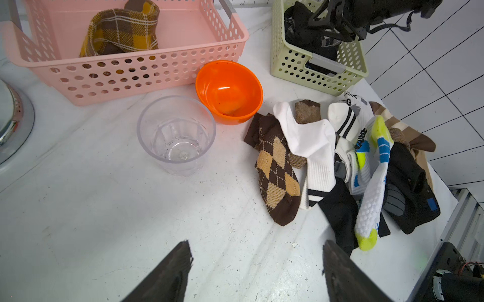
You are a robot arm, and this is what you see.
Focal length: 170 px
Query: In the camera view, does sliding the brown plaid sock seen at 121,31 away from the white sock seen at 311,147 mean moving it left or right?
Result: left
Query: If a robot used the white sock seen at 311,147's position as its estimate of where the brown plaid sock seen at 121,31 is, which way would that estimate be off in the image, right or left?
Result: right
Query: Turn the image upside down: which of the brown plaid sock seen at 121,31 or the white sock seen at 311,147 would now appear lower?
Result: the brown plaid sock
